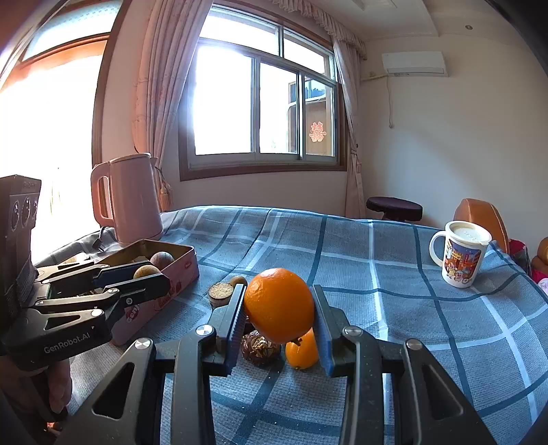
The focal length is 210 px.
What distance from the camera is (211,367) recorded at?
64 millimetres

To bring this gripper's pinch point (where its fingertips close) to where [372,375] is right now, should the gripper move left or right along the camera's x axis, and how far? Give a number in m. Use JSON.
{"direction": "right", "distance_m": 0.030}

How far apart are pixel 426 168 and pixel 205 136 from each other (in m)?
2.199

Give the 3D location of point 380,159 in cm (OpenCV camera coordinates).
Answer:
(125.3, -92.3, 219.7)

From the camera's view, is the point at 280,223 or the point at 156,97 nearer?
the point at 280,223

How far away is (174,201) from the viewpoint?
117.1cm

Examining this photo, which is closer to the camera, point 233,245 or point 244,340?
point 244,340

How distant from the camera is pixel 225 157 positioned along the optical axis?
1386mm

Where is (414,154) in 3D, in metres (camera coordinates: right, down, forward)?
(1.541, -0.906, 1.856)

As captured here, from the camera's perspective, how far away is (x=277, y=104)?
5.202 feet

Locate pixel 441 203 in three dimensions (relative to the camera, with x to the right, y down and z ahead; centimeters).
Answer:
(179.8, -35.3, 175.6)

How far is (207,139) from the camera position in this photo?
1289mm

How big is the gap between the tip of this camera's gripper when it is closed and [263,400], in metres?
0.102

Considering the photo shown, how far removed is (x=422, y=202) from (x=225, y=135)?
2.115 meters

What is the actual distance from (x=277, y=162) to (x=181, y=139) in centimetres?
82.3

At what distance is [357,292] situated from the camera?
28.5cm

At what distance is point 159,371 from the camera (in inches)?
2.39

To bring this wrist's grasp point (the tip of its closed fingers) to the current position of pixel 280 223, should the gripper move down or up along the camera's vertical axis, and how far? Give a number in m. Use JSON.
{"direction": "up", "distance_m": 0.063}

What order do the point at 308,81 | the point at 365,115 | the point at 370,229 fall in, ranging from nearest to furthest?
the point at 370,229
the point at 308,81
the point at 365,115

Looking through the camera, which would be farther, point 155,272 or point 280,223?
point 280,223

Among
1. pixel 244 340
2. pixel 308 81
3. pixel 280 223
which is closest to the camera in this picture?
pixel 244 340

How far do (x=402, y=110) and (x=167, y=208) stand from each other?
2529mm

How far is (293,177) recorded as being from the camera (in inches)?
70.17

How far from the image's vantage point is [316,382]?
0.500ft

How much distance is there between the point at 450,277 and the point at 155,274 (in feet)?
1.399

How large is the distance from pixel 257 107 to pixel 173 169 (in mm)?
826

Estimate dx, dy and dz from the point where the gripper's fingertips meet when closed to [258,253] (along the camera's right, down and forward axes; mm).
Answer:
(-36, -4, 264)
